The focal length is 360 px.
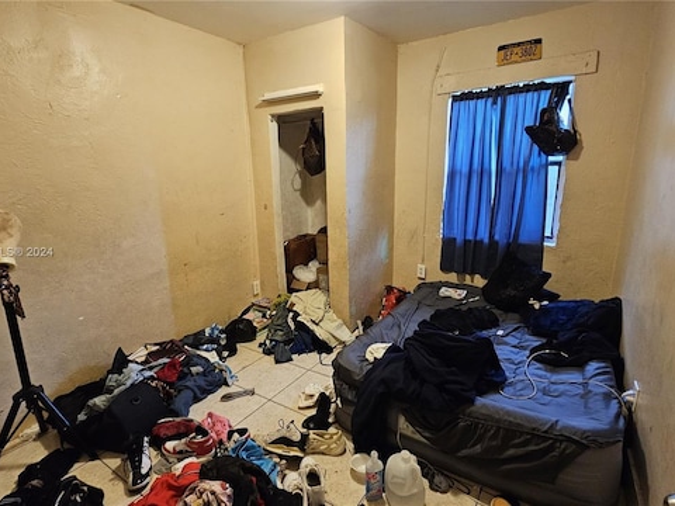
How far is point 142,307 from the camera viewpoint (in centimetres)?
263

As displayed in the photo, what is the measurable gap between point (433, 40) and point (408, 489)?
10.7 ft

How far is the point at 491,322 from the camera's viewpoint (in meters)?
2.60

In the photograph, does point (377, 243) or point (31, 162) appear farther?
point (377, 243)

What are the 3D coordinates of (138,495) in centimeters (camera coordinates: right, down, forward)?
(-95, 115, 168)

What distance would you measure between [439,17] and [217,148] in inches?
78.5

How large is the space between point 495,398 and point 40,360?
2.56 meters

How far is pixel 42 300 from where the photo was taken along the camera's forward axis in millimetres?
2085

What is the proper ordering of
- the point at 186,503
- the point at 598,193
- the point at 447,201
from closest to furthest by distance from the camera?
the point at 186,503 < the point at 598,193 < the point at 447,201

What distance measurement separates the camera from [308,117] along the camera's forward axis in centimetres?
368

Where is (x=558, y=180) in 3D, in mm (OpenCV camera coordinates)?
(1733, -569, 2918)

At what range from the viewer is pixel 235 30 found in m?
2.81

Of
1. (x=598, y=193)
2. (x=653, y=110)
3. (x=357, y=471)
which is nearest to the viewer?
(x=357, y=471)

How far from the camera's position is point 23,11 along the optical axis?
1.88 m

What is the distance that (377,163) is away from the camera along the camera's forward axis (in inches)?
128

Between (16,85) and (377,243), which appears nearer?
(16,85)

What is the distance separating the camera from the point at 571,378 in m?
1.93

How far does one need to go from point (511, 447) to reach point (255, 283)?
2591 mm

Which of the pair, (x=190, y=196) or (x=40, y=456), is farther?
(x=190, y=196)

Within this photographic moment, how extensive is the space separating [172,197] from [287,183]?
1248 millimetres

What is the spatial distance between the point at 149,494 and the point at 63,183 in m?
1.79

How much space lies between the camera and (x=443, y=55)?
311 centimetres

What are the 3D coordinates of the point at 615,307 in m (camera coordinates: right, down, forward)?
(1.68, 0.33, 2.27)
